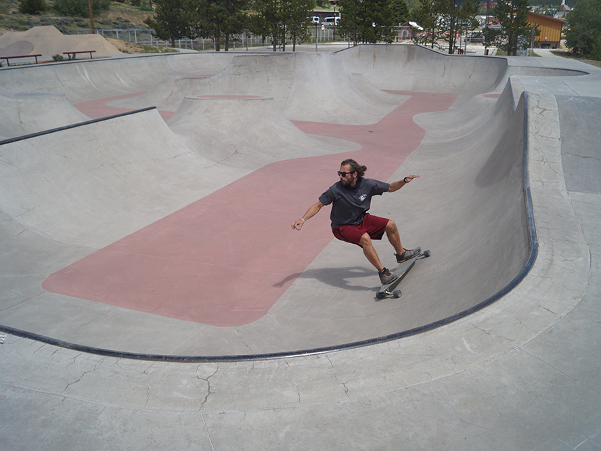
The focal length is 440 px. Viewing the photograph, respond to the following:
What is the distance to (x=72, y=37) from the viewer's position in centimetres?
3092

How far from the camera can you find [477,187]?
745 cm

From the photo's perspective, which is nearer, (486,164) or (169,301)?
(169,301)

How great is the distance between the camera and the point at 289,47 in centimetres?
4485

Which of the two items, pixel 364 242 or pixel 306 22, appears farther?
pixel 306 22

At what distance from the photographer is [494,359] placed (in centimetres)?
264

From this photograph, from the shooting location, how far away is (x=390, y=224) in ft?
15.8

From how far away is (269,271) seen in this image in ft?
20.0

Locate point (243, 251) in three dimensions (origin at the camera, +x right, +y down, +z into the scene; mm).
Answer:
(-855, 395, 6668)

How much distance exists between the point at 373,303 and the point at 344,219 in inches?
39.9

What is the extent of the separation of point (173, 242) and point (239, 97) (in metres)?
7.87

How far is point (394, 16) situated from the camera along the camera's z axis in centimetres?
3544

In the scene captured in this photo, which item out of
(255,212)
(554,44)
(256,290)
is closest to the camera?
(256,290)

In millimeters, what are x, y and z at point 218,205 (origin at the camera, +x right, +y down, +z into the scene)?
(-1586, -387, 8578)

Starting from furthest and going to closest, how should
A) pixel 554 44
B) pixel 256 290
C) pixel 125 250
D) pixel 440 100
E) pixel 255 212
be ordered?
pixel 554 44 > pixel 440 100 > pixel 255 212 > pixel 125 250 > pixel 256 290

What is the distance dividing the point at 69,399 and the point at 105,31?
5217 centimetres

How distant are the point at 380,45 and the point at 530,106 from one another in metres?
21.3

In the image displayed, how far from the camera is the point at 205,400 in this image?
256cm

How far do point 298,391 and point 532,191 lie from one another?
3.81 meters

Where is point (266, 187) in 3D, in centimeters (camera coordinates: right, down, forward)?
(-73, -83, 961)

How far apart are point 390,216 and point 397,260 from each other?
107 inches

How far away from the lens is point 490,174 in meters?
7.62

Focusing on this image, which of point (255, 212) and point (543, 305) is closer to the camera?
point (543, 305)
